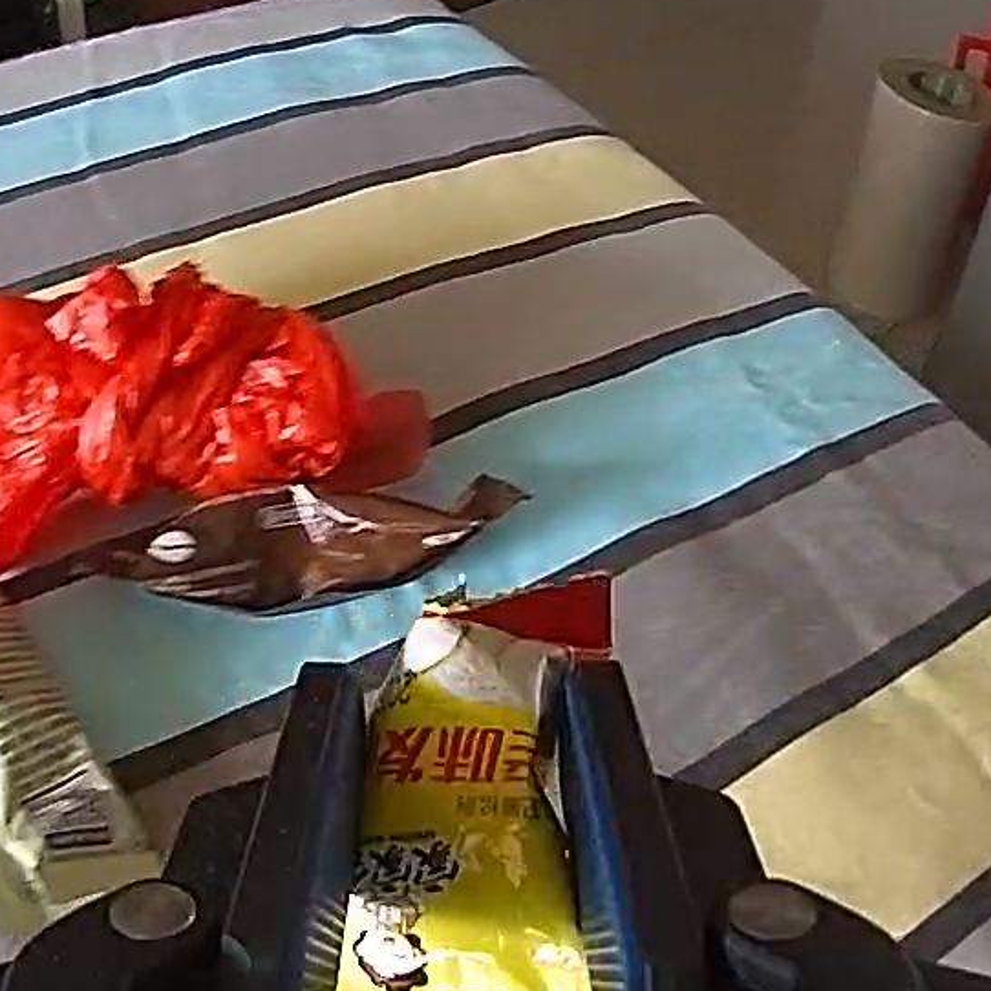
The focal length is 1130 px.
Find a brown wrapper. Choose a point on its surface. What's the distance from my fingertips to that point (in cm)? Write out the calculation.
Where the fingertips would meet: at (467, 696), depth ≈ 13.1 cm
Brown wrapper: at (273, 547), depth ≈ 22.2 cm
Forward = object depth − fingertip depth = 22.2 − 13.1 = 9.1 cm
Right of the fingertips ≈ -3.9 cm
Down from the fingertips ≈ -0.6 cm
Straight-line distance = √(forward² + right² + down²) = √(9.1² + (-3.9)² + (-0.6)²) = 9.9 cm
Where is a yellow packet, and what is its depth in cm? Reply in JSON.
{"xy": [465, 984], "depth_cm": 10.1}
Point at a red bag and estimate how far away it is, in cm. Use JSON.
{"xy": [119, 390], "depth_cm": 21.1}
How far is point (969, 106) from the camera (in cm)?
100.9
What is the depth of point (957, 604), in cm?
23.2
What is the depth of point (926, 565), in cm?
24.0
